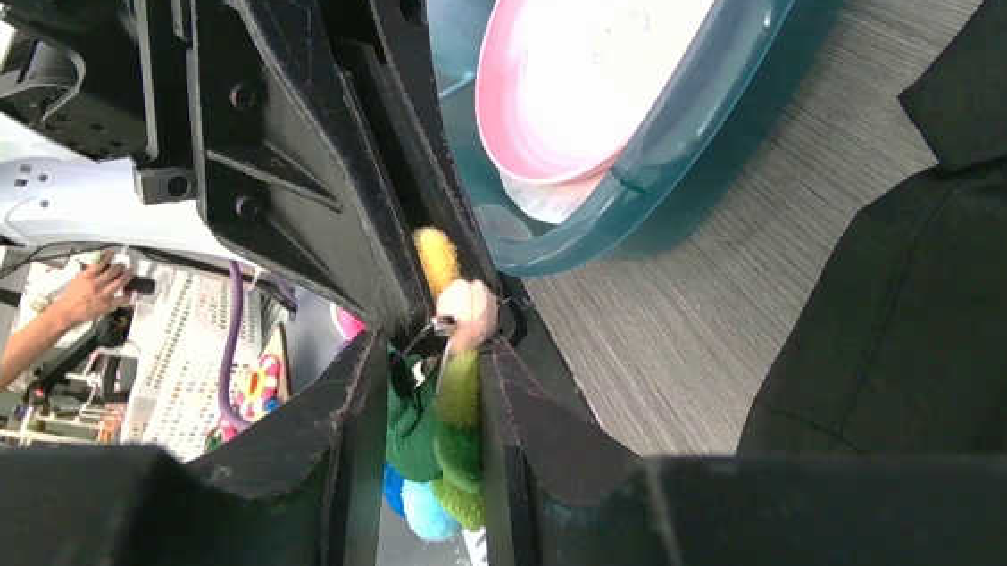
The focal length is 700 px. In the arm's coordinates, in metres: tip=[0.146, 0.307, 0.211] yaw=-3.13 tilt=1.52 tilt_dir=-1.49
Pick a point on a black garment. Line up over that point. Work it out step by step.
Black garment: at (897, 357)
Spot straight below the gripper: (432, 347)
Offset right in the picture: about 0.018 m
Offset up in the picture: about 0.044 m
Picture right, in the arm's axes = (cos(yaw), sin(yaw)) = (cos(-3.13), sin(-3.13)) = (-1.000, -0.012)
Picture up, in the arm's axes = (-sin(yaw), cos(yaw)) = (0.012, -1.000)
Move = offset right * picture right + offset up * picture up = 0.018 * (-1.000, -0.012) + 0.044 * (0.012, -1.000) = (-0.017, -0.044) m
New position = tip + move = (0.146, 0.307) + (-0.017, -0.044) = (0.129, 0.263) m
Length of the move = sqrt((-0.017)^2 + (-0.044)^2) = 0.047 m
Lined up before the move (within 0.02 m)? 0.047 >= 0.02, so no
